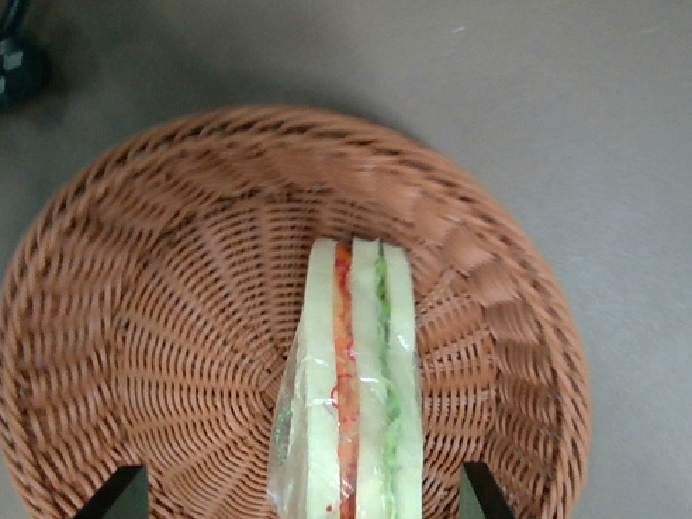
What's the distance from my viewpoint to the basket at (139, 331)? About 12.1 in.
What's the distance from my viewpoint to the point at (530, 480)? About 10.4 in.
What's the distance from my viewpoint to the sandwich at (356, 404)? About 8.8 in.
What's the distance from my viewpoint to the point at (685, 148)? About 10.2 in.
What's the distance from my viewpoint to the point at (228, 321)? About 11.8 in.
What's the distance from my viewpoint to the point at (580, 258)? About 10.9 in.
